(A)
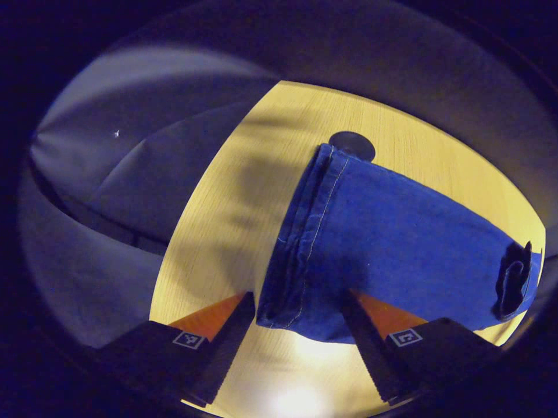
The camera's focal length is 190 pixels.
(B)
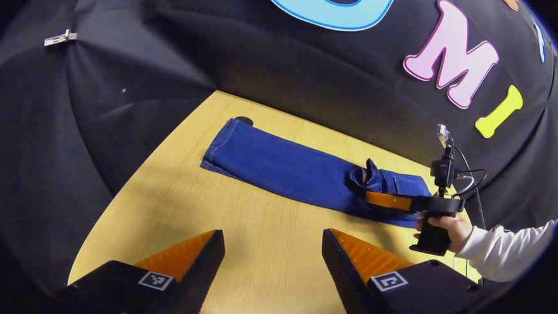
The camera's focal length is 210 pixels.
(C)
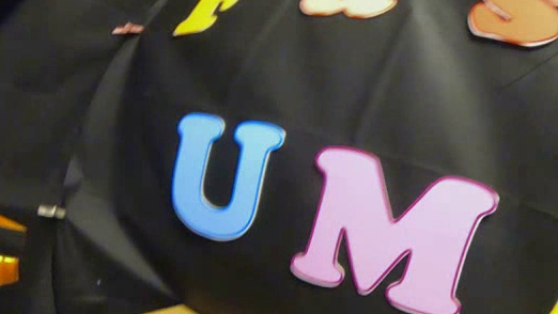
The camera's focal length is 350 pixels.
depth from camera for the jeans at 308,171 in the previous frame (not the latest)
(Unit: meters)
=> Approx. 0.478 metres.
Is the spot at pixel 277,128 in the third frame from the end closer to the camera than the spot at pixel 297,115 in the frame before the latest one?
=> Yes.
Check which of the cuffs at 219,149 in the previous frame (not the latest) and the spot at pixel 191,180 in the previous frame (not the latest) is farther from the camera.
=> The cuffs at 219,149 in the previous frame (not the latest).
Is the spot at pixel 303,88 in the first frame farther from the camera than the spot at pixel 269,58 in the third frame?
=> No.
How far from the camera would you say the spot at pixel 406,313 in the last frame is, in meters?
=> Approx. 0.531 metres.
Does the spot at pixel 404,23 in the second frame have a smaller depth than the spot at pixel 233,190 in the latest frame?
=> Yes.
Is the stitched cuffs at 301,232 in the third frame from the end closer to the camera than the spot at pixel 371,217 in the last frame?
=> Yes.
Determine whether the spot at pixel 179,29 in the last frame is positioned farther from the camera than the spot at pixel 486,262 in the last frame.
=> Yes.
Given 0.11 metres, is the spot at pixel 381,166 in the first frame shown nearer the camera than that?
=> No.
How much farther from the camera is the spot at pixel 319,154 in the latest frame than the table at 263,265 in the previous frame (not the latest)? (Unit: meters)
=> 0.374 metres.
